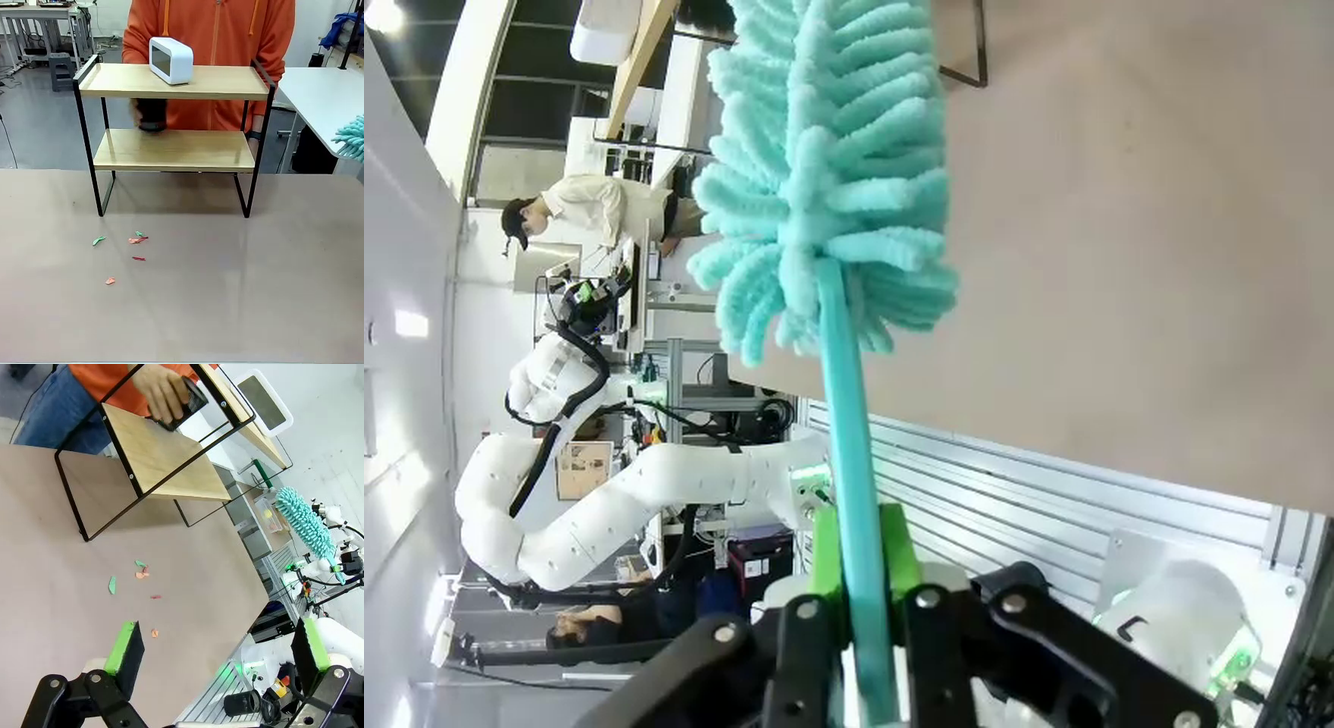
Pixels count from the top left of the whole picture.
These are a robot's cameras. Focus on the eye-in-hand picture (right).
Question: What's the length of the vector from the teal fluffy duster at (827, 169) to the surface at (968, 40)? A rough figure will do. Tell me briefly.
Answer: Around 521 millimetres, point to point.

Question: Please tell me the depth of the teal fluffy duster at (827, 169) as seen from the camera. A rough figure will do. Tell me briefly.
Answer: Looks like 145 millimetres.

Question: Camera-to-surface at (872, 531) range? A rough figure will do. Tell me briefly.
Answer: It's 121 millimetres away.

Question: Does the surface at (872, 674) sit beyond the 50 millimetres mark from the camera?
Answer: yes

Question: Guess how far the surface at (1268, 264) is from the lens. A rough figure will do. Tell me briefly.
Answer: That's 279 millimetres.

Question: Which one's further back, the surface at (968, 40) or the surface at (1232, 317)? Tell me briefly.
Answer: The surface at (968, 40).

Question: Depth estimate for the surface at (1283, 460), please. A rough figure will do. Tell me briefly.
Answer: Depth: 270 millimetres.

